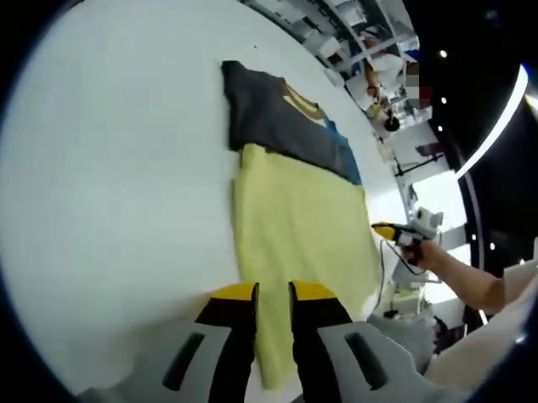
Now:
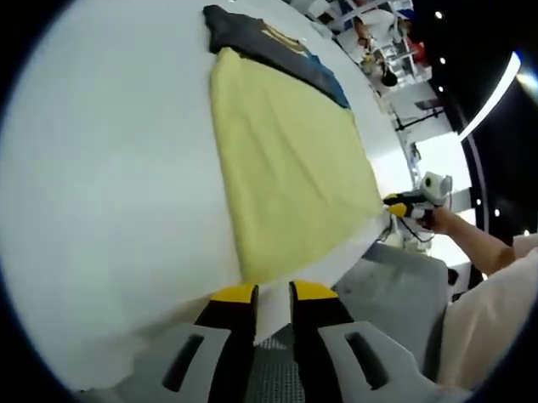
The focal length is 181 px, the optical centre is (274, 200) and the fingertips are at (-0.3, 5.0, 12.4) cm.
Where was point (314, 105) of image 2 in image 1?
[331, 194]
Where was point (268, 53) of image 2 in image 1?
[292, 145]
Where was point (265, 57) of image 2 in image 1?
[290, 152]
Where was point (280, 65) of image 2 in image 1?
[304, 156]
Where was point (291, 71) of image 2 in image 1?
[313, 161]
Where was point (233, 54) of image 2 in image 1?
[258, 155]
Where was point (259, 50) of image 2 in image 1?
[284, 140]
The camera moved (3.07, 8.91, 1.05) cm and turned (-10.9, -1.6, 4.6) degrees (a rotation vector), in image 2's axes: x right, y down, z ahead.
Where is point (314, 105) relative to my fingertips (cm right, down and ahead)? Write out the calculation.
Match in image 1: (331, 194)
Lens distortion: too large to triangulate
Depth by eye ≈ 25.6 cm
Right of the camera ≈ 6.5 cm
Down from the camera ≈ -15.3 cm
From the fingertips = (right, down, depth) − fingertips = (6.5, -15.3, 25.6) − (-0.3, 5.0, 12.4) = (6.8, -20.3, 13.2) cm
Would closing now pinch that exact spot? no
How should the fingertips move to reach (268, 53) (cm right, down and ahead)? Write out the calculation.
Match in image 1: (292, 145)
Lens distortion: too large to triangulate
Depth by eye ≈ 19.6 cm
Right of the camera ≈ -0.9 cm
Down from the camera ≈ -20.9 cm
From the fingertips = (right, down, depth) − fingertips = (-0.9, -20.9, 19.6) − (-0.3, 5.0, 12.4) = (-0.6, -25.9, 7.2) cm
Would closing now pinch that exact spot? no
